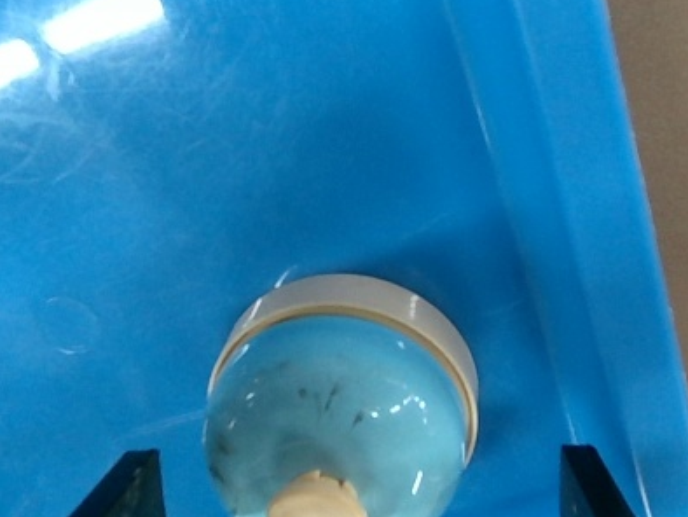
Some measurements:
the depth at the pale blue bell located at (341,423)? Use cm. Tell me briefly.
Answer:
Looks like 13.6 centimetres.
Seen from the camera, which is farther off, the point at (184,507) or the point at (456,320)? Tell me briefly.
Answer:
the point at (184,507)
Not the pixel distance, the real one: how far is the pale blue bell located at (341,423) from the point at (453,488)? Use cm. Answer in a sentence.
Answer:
My estimate is 3.3 centimetres.
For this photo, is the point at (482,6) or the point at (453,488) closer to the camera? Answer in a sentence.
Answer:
The point at (482,6) is nearer.
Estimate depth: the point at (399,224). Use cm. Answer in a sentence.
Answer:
It's about 15.3 centimetres away.
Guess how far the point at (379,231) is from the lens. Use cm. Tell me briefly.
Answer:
About 15.4 centimetres from the camera.
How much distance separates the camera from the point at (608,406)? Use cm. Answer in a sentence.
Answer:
Its depth is about 13.4 centimetres.
